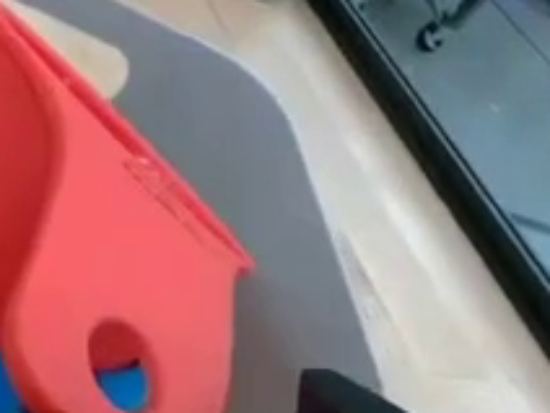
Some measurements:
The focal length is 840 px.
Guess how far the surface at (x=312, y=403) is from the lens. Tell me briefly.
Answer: From the viewpoint of this photo, the surface at (x=312, y=403) is 10.1cm away.
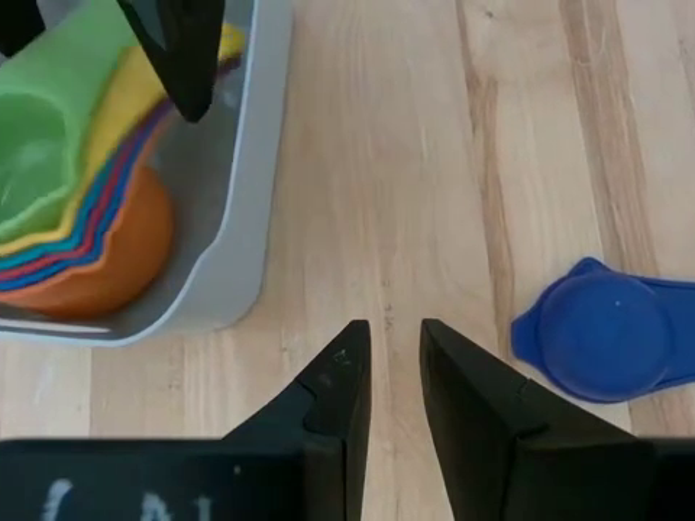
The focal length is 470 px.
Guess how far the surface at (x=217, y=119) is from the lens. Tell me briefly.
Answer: From the viewpoint of this photo, the surface at (x=217, y=119) is 23.1cm away.
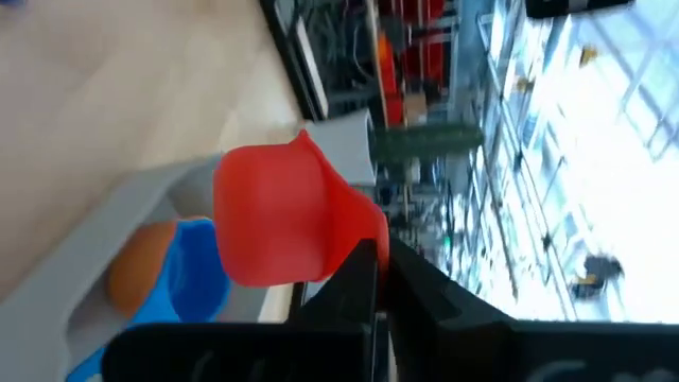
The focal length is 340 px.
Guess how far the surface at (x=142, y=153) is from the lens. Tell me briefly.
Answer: From the viewpoint of this photo, the surface at (x=142, y=153) is 28.1cm away.
